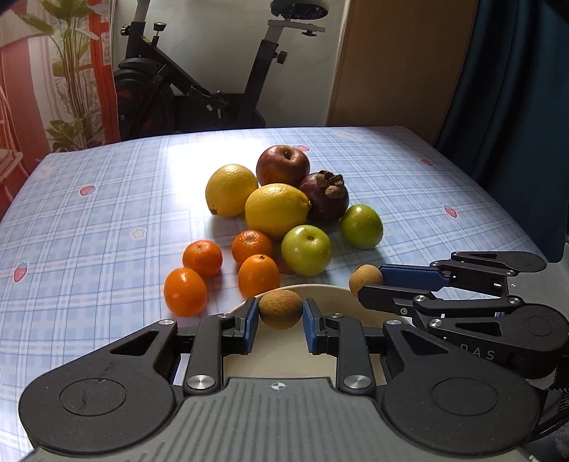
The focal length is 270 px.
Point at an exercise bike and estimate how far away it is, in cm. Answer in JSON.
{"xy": [151, 109], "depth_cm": 96.7}
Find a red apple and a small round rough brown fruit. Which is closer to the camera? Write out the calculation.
Red apple: at (281, 164), depth: about 29.8 cm
Small round rough brown fruit: at (279, 307), depth: about 14.3 cm
Depths: 14.3 < 29.8
Answer: small round rough brown fruit
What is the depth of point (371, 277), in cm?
19.0
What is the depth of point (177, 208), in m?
0.305
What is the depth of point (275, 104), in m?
1.227
